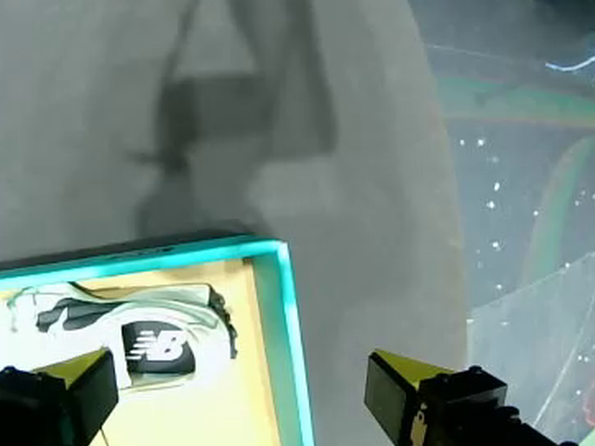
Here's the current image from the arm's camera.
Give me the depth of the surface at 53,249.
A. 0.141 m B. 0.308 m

B

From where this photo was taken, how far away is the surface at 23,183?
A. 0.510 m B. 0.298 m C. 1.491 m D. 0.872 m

B

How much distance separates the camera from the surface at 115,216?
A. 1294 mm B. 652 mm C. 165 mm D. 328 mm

D

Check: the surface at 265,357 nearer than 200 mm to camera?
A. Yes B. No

B

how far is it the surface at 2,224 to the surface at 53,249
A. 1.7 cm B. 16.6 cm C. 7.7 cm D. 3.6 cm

C

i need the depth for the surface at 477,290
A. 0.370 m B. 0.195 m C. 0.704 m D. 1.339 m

D

